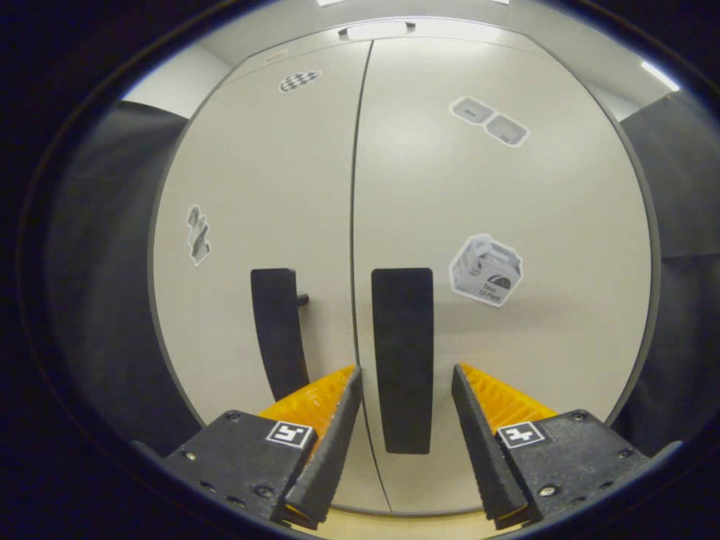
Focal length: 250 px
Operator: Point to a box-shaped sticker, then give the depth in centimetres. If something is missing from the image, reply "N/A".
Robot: (x=486, y=271), 13.3 centimetres
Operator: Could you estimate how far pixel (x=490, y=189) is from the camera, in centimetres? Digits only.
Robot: 13.1
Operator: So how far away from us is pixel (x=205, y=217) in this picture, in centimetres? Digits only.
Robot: 18.9
